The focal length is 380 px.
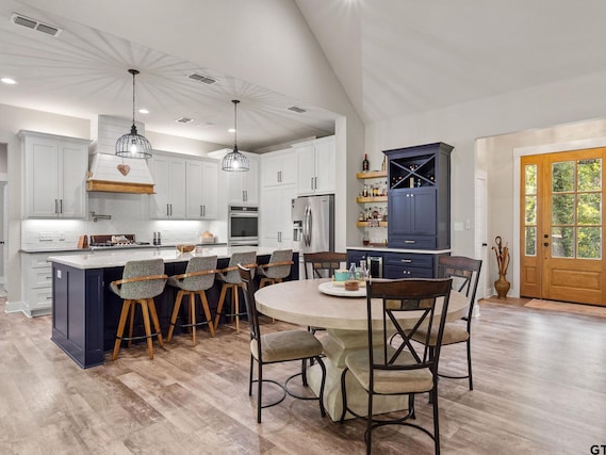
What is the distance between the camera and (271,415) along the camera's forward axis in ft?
7.98

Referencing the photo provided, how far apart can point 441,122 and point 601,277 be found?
3259 mm

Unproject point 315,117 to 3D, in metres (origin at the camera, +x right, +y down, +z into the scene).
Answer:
(0.20, -1.73, 6.01)

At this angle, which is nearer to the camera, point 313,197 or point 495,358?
point 495,358

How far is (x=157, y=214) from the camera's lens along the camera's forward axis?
21.8 feet

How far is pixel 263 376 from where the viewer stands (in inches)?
119

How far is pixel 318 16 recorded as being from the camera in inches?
200

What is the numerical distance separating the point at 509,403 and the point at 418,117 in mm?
4205

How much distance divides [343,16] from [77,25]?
3126 millimetres

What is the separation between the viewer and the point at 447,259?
3199 millimetres

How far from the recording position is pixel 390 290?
1826 millimetres

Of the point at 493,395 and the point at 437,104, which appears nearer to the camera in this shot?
the point at 493,395

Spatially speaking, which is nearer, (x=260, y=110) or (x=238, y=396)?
(x=238, y=396)

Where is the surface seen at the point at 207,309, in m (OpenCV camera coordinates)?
(-1.01, 0.87, 4.02)

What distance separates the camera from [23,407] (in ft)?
8.31

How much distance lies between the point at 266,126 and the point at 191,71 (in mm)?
2378

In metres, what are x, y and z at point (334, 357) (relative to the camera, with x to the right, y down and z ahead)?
(0.20, 0.83, 2.44)

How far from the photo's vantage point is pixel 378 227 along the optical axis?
6.04m

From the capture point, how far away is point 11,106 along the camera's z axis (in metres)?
5.40

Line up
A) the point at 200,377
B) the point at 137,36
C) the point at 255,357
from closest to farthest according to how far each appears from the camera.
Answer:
the point at 255,357 → the point at 200,377 → the point at 137,36

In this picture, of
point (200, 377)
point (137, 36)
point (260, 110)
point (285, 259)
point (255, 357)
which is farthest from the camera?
point (260, 110)

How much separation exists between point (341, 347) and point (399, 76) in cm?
409

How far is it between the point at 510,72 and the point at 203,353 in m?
4.66
